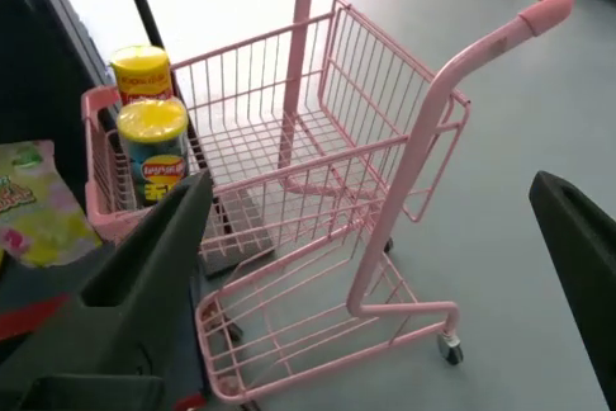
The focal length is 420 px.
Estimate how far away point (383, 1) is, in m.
2.741
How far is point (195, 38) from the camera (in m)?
2.394
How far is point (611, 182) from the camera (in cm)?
157.1
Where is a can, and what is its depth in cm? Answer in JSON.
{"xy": [140, 62], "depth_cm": 52.5}
